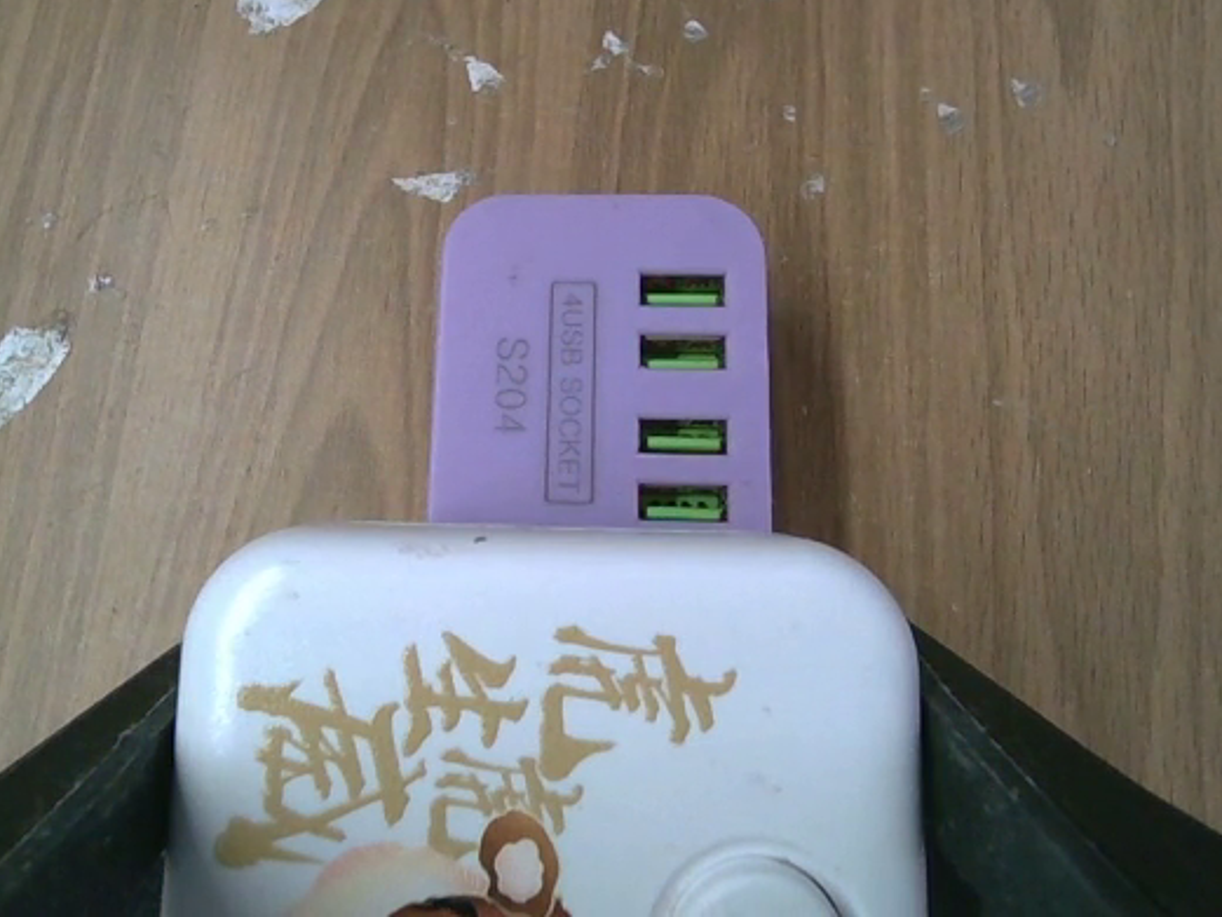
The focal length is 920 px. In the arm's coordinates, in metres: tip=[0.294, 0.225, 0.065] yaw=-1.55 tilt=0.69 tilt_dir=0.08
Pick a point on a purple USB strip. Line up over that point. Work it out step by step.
Purple USB strip: pixel (573, 359)
Going straight down, the gripper lands at: (543, 673)
Gap right in the picture ≈ 0.003 m
Gap up in the picture ≈ 0.041 m
Picture right, in the arm's axes = (cos(yaw), sin(yaw)) = (cos(-1.55), sin(-1.55)) = (0.021, -1.000)
Picture up, in the arm's axes = (-sin(yaw), cos(yaw)) = (1.000, 0.021)
Move = gap right × picture right + gap up × picture up = 0.003 × (0.021, -1.000) + 0.041 × (1.000, 0.021) = (0.041, -0.002) m
Goal = tip + move = (0.294, 0.225) + (0.041, -0.002) = (0.335, 0.223) m
Length of the move = √(0.041² + (-0.002)²) = 0.041 m
Lined up before the move (within 0.02 m)? 0.041 ≥ 0.02, so no
